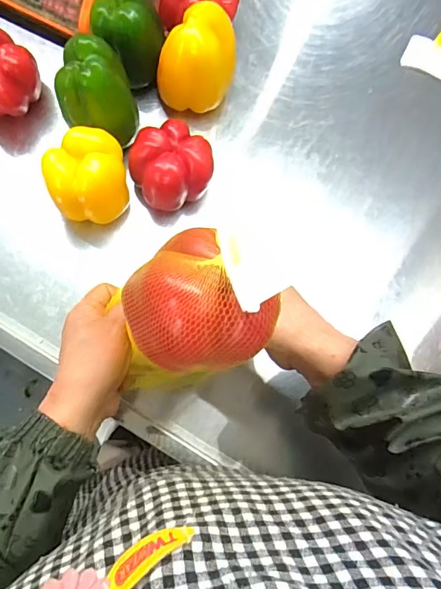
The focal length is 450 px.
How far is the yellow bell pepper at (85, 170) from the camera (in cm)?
48.8
